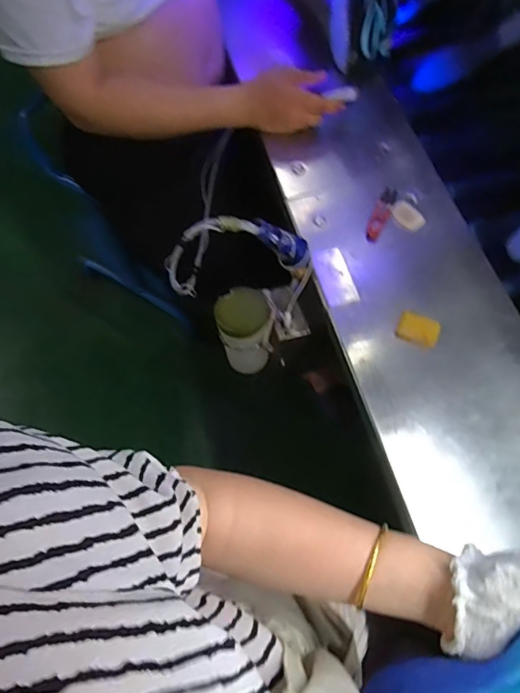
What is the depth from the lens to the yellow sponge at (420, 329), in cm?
61.3
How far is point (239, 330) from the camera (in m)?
0.688
